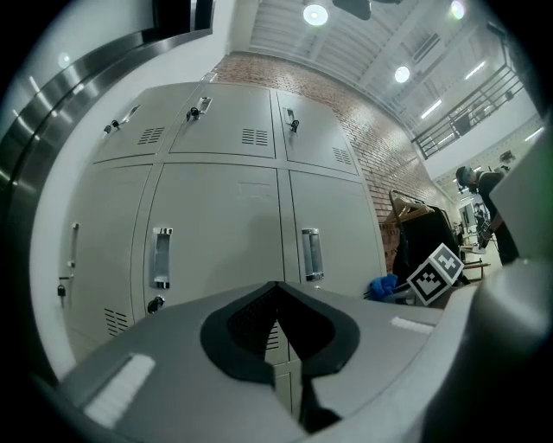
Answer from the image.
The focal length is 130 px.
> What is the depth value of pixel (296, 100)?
44.7 centimeters
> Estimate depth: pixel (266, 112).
36.4 centimeters
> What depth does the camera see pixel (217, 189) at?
24.9 centimeters
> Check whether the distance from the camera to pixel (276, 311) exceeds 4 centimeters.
Yes
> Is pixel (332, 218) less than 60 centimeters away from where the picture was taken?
Yes
